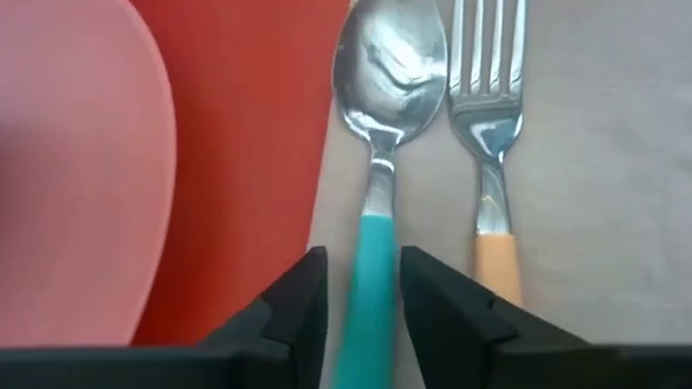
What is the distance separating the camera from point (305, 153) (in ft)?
0.468

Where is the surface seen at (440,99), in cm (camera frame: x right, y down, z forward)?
(3.2, -3.2, 12.9)

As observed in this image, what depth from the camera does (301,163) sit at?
0.464 ft

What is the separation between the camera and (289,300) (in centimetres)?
6.9

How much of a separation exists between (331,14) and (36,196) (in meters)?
0.137

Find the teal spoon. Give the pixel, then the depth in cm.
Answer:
(381,129), 12.8 cm

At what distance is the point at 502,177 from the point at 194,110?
0.390ft

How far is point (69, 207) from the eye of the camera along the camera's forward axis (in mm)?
134

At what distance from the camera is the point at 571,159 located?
4.51 inches

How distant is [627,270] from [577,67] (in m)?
0.065

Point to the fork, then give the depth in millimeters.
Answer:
(490, 118), 123 millimeters

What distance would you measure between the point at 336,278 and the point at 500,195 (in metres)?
0.054

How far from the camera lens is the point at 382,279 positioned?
0.109m

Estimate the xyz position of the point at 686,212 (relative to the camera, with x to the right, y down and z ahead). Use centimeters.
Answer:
(9.3, 0.5, 10.6)

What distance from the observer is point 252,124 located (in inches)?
5.90

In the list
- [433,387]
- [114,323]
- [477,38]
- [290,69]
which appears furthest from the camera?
[290,69]

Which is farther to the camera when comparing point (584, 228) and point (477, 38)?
point (477, 38)

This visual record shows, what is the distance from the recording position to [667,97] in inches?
4.65

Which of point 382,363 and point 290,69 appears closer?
point 382,363
